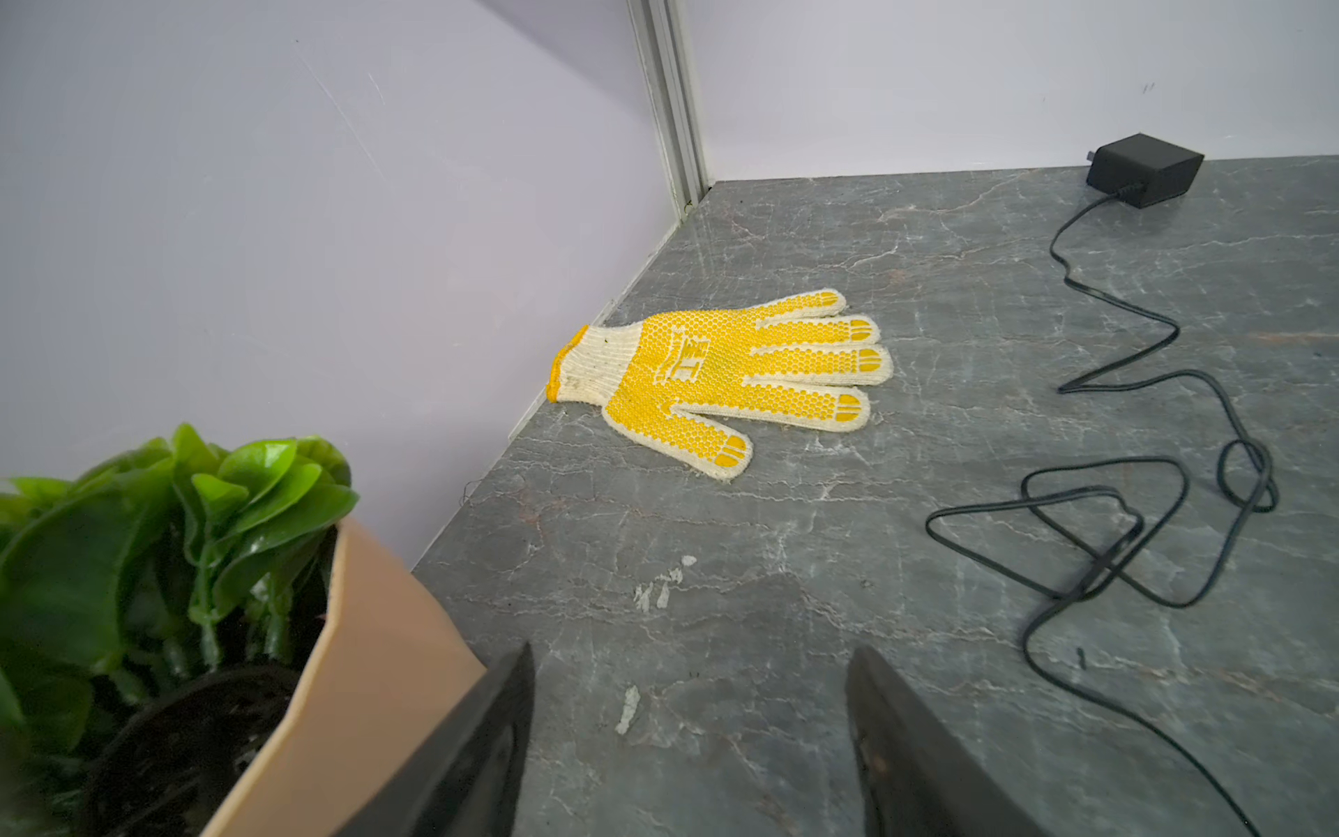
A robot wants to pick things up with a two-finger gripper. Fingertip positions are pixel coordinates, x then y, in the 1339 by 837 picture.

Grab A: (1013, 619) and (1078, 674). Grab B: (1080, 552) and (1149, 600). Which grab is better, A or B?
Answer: B

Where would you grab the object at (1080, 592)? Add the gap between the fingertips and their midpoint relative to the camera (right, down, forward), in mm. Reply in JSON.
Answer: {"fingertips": [[1080, 552], [1149, 601]], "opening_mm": 25, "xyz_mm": [175, 62, 190]}

